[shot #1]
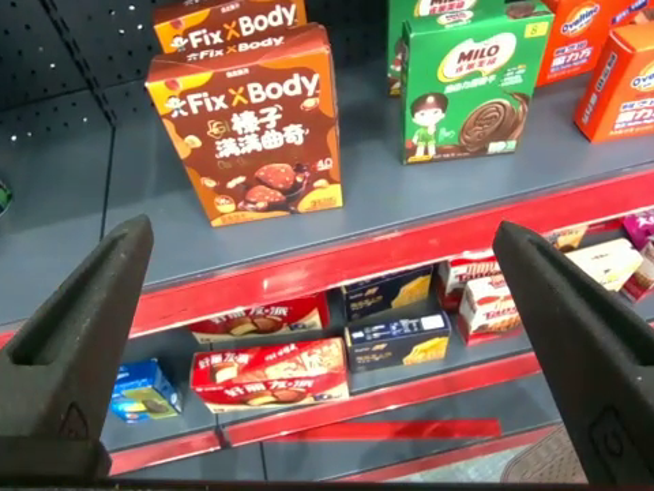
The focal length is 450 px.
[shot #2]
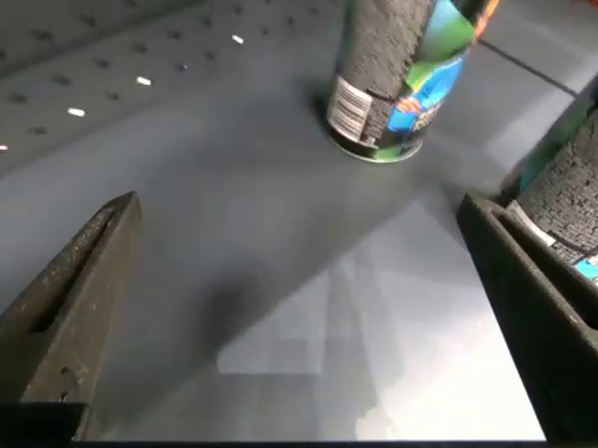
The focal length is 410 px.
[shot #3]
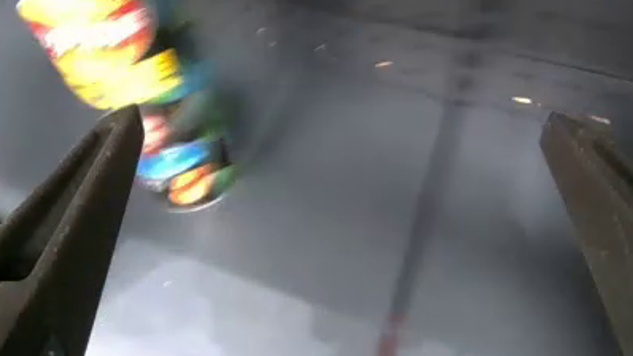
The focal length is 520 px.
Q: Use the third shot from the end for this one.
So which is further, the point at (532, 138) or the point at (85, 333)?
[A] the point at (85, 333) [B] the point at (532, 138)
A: [B]
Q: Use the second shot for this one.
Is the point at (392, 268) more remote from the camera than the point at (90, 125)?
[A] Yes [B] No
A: [B]
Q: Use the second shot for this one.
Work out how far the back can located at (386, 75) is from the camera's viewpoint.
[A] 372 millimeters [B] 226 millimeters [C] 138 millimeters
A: [B]
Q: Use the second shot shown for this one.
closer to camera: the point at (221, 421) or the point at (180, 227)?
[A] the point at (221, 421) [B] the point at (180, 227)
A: [A]
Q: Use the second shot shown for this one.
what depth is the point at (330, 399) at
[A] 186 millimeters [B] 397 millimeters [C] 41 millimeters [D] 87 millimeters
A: [A]
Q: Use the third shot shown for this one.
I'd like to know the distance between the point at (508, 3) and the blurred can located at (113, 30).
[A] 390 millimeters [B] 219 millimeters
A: [B]
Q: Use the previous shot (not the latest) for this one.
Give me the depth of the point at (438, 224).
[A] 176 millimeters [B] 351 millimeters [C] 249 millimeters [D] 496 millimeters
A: [C]
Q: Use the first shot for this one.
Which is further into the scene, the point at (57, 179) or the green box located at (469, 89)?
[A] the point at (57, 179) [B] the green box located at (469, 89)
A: [A]
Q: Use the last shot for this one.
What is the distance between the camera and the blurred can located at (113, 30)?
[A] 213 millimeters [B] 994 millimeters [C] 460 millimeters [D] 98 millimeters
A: [A]
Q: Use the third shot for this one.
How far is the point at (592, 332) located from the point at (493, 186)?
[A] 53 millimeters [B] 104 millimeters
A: [B]
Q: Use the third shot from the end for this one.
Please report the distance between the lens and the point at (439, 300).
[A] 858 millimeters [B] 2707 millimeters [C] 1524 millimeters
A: [A]
